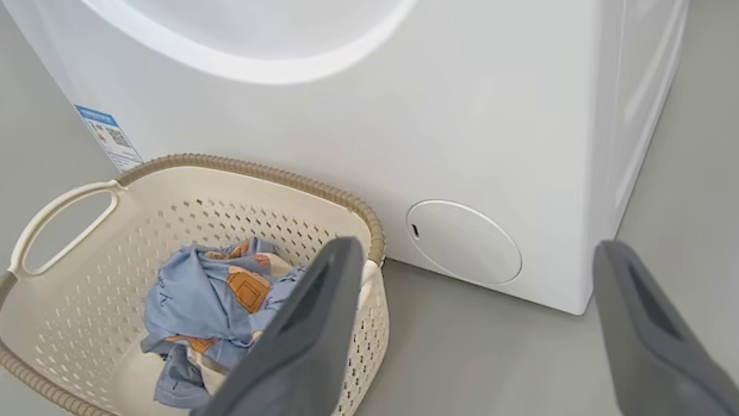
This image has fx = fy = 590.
### Distance from the surface at x=466, y=118 to the surface at x=612, y=116? Roughly is fine.
about 96mm

### For this image, determine the depth of the surface at x=198, y=255. Roughly is fine.
about 519mm

### If I drew a straight line from the surface at x=66, y=285 to the surface at x=511, y=177, how long would it be? Roughly is fine.
about 384mm

### I want the one farther from the camera, the surface at x=560, y=64 or the surface at x=466, y=118.
the surface at x=466, y=118

### What's the distance to the surface at x=511, y=177 from the camera position? Roughly is fine.
about 402mm

### What's the distance to the surface at x=540, y=213 from the camera position? Roughly is fine.
about 414mm

### Tell me if the surface at x=612, y=116 is beyond 200mm from the camera. Reply YES or NO.
YES

